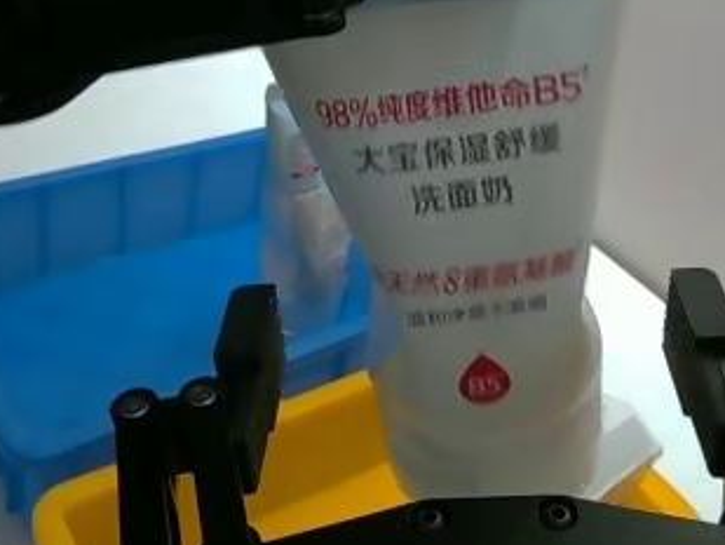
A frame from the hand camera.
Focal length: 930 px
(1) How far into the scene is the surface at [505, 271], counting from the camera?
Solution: Approximately 142 millimeters
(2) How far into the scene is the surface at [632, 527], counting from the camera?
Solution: Approximately 102 millimeters
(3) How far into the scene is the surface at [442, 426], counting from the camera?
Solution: Approximately 163 millimeters
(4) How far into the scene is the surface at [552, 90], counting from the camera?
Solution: Approximately 141 millimeters
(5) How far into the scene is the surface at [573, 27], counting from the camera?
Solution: Approximately 137 millimeters
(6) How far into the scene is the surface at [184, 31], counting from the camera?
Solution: Approximately 125 millimeters
